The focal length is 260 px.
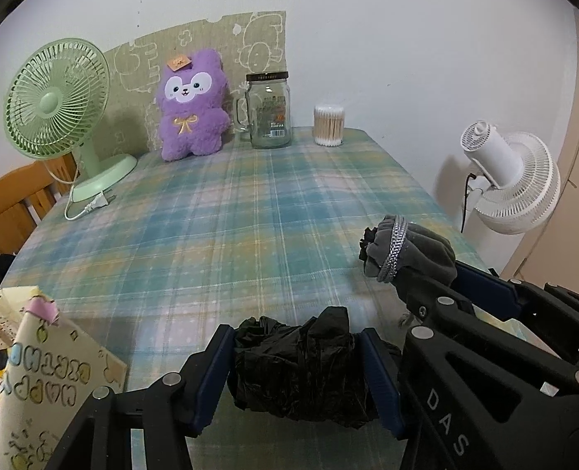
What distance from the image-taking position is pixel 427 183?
656 millimetres

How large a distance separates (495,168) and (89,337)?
0.690 meters

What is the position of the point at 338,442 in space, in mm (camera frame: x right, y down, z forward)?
(29, 119, 110)

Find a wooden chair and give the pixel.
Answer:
(5, 211)

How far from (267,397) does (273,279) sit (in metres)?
0.119

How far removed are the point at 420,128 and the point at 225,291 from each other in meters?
0.609

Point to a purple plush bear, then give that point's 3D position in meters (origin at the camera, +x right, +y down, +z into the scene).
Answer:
[192, 103], at (-0.170, -0.237, 0.387)

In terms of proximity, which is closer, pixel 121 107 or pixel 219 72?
pixel 219 72

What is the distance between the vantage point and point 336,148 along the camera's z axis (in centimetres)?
43.4

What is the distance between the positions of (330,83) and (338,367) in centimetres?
54.6

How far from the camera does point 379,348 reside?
3.39 inches

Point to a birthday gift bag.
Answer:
(22,389)

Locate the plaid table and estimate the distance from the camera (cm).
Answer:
(225, 224), 27.0 cm

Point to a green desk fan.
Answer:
(60, 103)

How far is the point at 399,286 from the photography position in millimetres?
127

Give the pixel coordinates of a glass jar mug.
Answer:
(269, 109)

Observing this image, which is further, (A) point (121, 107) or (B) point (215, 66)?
(A) point (121, 107)

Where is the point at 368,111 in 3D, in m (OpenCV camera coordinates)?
(0.178, -0.290, 0.519)

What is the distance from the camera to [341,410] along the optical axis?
0.313 feet

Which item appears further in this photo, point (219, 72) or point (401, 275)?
point (219, 72)

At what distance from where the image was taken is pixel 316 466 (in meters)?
0.099

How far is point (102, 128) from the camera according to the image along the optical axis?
449 mm

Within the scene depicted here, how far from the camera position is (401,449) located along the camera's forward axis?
0.100 m
